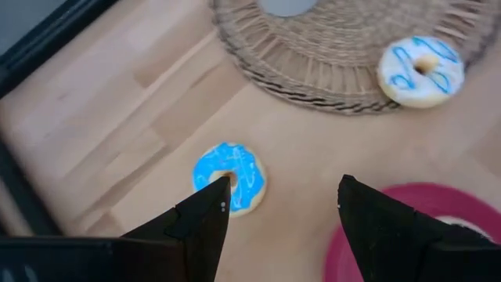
**If someone behind the camera can't find the blue-iced donut near column 230, row 160, should I say check to the right or left of the white donut near column 421, row 66?**
left

**A gripper sweeps horizontally across the image from the right edge to the left edge. Which does it pass first, the blue-iced donut near column 230, row 160 or the white donut near column 421, row 66?**
the white donut

**Is the part of the red plate near column 435, row 199 lost if only the right half of the frame is kept?**
no

**A curtain is lowered over the photo from its top edge. Which of the white donut near column 421, row 66 or the blue-iced donut near column 230, row 160 gets covered first?**
the white donut

